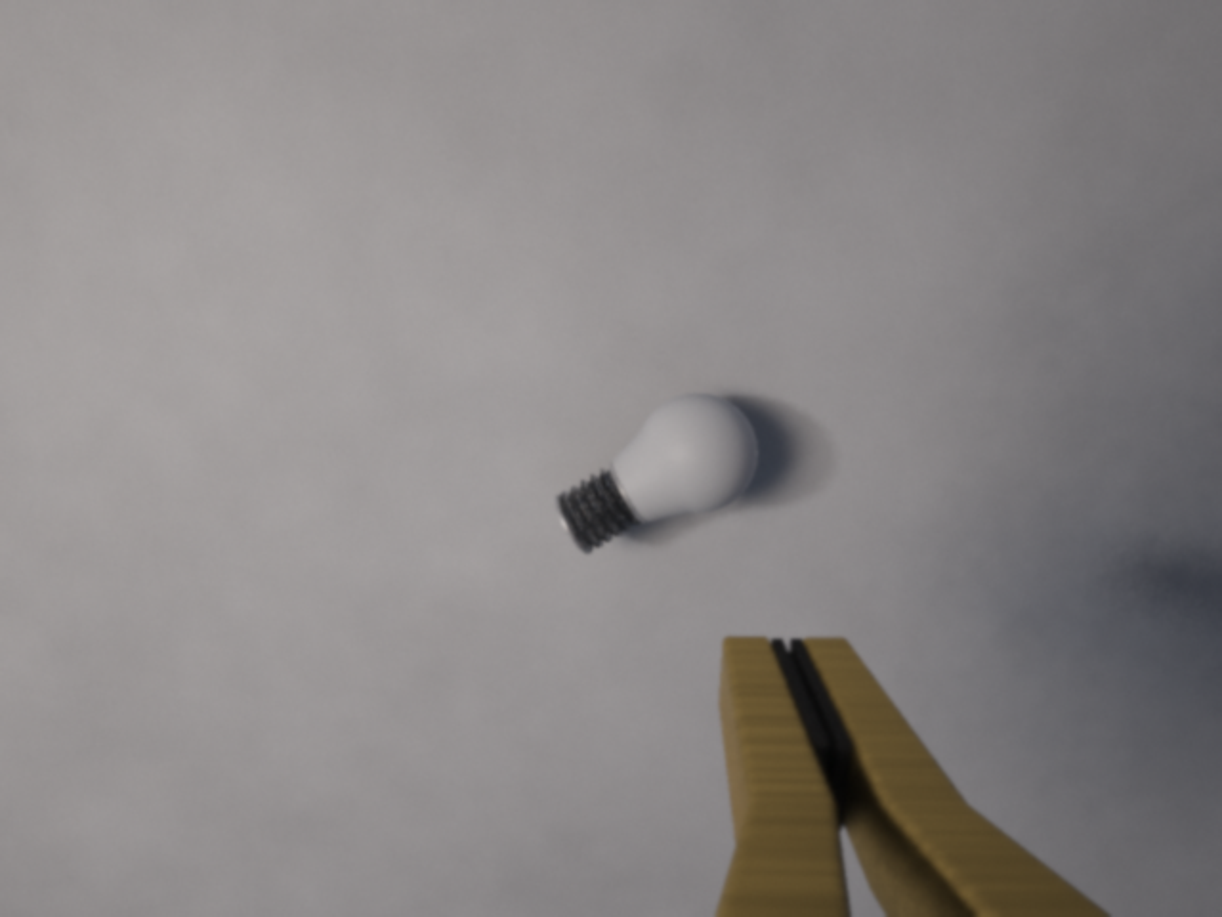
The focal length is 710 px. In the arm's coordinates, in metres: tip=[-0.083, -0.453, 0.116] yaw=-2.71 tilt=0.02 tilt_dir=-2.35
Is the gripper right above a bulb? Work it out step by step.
Bulb: pixel (665, 470)
Going straight down, the gripper lands at: (705, 499)
Gap right in the picture ≈ -0.009 m
Gap up in the picture ≈ 0.006 m
Picture right, in the arm's axes = (cos(yaw), sin(yaw)) = (cos(-2.71), sin(-2.71)) = (-0.908, -0.418)
Picture up, in the arm's axes = (-sin(yaw), cos(yaw)) = (0.418, -0.908)
Move = gap right × picture right + gap up × picture up = -0.009 × (-0.908, -0.418) + 0.006 × (0.418, -0.908) = (0.011, -0.002) m
Goal = tip + move = (-0.083, -0.453) + (0.011, -0.002) = (-0.072, -0.455) m
Distance to move = √(0.011² + (-0.002)²) = 0.011 m
Lined up (within 0.02 m)? 0.011 < 0.02, so yes
